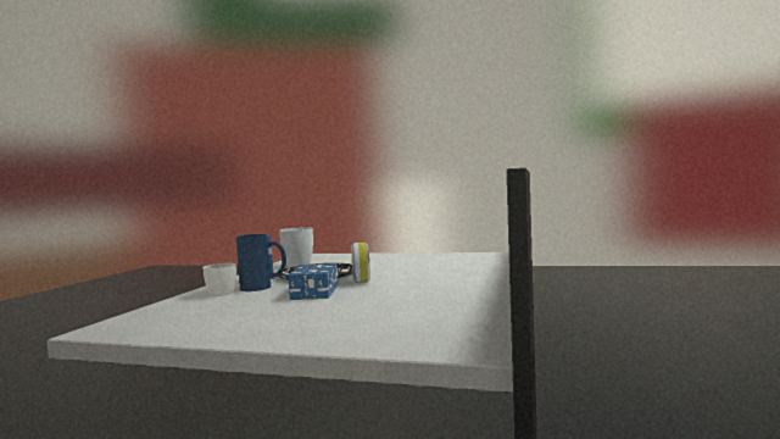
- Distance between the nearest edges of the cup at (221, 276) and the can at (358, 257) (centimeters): 23.9
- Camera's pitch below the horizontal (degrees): 4
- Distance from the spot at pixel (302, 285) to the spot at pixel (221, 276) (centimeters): 18.0
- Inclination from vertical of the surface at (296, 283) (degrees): 0
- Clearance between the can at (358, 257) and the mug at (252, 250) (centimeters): 13.9
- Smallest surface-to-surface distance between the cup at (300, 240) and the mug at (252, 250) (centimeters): 17.8
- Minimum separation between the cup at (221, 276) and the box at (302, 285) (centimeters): 12.9
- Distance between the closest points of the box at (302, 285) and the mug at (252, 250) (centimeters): 3.9
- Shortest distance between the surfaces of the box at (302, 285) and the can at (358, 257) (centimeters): 3.3
